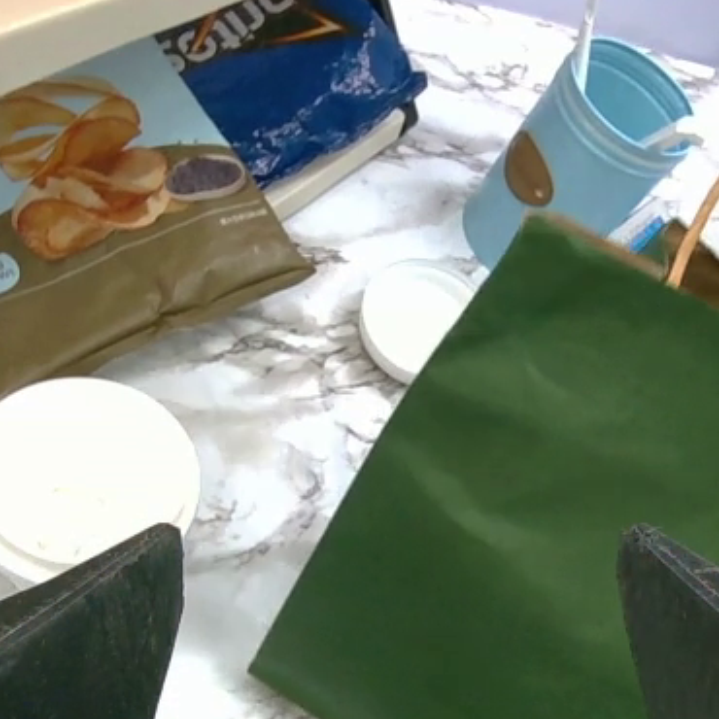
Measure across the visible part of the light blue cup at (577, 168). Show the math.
Actual span ≈ 9.4 cm
Endpoints: (521, 130), (632, 206)
Span in the image = sqrt((632 - 521)^2 + (206 - 130)^2) = 135 px
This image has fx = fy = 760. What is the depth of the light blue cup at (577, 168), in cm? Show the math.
Distance from the camera = focal length * actual span / span in the image = 760 * 9.4 / 135 = 52.9 cm
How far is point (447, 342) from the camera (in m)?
0.273
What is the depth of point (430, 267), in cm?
54.0
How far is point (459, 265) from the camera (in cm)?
59.0
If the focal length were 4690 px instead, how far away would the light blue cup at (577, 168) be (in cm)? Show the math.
Distance from the camera = focal length * actual span / span in the image = 4690 * 9.4 / 135 = 326.6 cm
